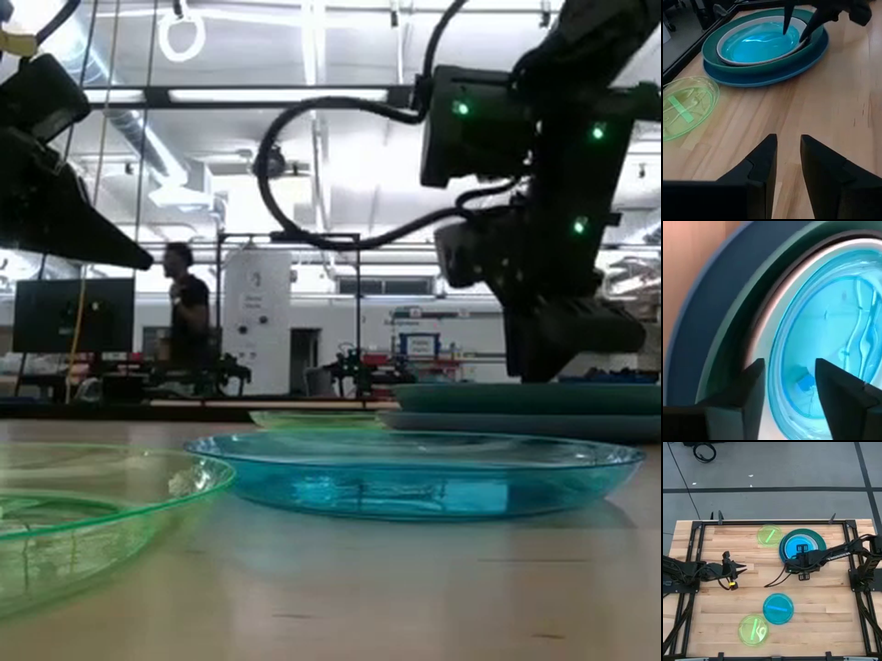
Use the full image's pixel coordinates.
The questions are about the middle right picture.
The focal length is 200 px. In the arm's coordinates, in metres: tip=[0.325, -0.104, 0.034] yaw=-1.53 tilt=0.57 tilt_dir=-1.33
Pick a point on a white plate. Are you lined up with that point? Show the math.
White plate: at (770, 321)
Going straight down, the gripper lands at: (780, 357)
Offset right in the picture ≈ -0.012 m
Offset up in the picture ≈ 0.026 m
Picture right, in the arm's axes = (cos(yaw), sin(yaw)) = (cos(-1.53), sin(-1.53)) = (0.041, -0.999)
Picture up, in the arm's axes = (-sin(yaw), cos(yaw)) = (0.999, 0.041)
Move = offset right * picture right + offset up * picture up = -0.012 * (0.041, -0.999) + 0.026 * (0.999, 0.041) = (0.025, 0.013) m
New position = tip + move = (0.325, -0.104) + (0.025, 0.013) = (0.350, -0.091) m
Length of the move = sqrt(0.025^2 + 0.013^2) = 0.028 m
Lined up (within 0.02 m)? 0.028 >= 0.02, so no
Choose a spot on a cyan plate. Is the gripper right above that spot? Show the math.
Cyan plate: at (848, 325)
Going straight down, the gripper lands at: (780, 357)
Offset right in the picture ≈ 0.069 m
Offset up in the picture ≈ 0.011 m
Picture right, in the arm's axes = (cos(yaw), sin(yaw)) = (cos(-1.53), sin(-1.53)) = (0.041, -0.999)
Picture up, in the arm's axes = (-sin(yaw), cos(yaw)) = (0.999, 0.041)
Move = offset right * picture right + offset up * picture up = 0.069 * (0.041, -0.999) + 0.011 * (0.999, 0.041) = (0.014, -0.068) m
New position = tip + move = (0.325, -0.104) + (0.014, -0.068) = (0.339, -0.172) m
Length of the move = sqrt(0.014^2 + (-0.068)^2) = 0.069 m
Lined up (within 0.02 m)? 0.069 >= 0.02, so no
